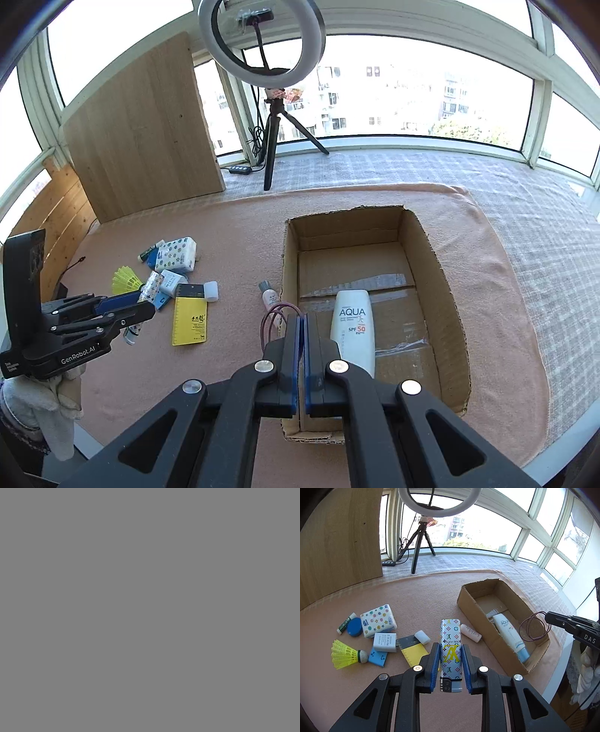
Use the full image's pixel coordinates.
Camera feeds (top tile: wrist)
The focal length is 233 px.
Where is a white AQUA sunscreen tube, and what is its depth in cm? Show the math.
Location: (355, 326)
Edges: (329, 335), (374, 333)
Apparent span = √((374 - 329)² + (335 - 333)²) = 45 px
Physical span ≈ 4.6 cm
Depth = focal length · physical span / apparent span = 233 · 4.6 / 45 = 23.8 cm
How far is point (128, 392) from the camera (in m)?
0.24
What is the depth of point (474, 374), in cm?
19.1
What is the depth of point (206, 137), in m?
0.42
